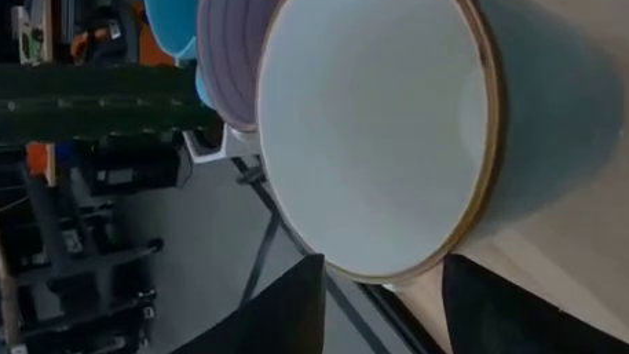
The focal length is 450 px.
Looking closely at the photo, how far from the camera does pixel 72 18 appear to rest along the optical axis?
252.1 cm

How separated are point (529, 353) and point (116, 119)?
0.423 metres

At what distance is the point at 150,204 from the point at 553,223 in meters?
3.723

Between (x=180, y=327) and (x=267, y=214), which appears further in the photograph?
(x=180, y=327)

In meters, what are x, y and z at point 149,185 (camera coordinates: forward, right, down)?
(3.152, -1.125, 0.060)

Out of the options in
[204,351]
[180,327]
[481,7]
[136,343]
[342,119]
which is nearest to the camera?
[204,351]

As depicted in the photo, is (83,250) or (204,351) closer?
(204,351)

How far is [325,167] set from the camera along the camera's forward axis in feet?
0.429

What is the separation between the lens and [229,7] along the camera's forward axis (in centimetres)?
20.5

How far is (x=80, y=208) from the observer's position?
13.769 ft

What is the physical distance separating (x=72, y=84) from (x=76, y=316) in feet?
12.115

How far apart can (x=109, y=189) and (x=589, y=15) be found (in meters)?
3.220

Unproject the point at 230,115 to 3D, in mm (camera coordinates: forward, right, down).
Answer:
(209, -38, -28)

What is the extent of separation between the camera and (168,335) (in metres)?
3.677

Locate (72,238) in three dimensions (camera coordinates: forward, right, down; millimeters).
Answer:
(3711, -1939, 502)

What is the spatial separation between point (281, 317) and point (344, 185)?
0.059 meters

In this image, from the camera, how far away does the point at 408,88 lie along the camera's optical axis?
9.8 cm

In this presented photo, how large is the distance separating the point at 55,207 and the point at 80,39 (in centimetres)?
176.6

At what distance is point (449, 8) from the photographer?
0.301 feet

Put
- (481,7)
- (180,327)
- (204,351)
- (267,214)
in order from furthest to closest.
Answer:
(180,327) > (267,214) > (481,7) > (204,351)

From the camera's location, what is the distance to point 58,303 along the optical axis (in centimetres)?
346.9

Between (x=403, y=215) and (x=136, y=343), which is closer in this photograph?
(x=403, y=215)

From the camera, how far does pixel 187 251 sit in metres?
3.193
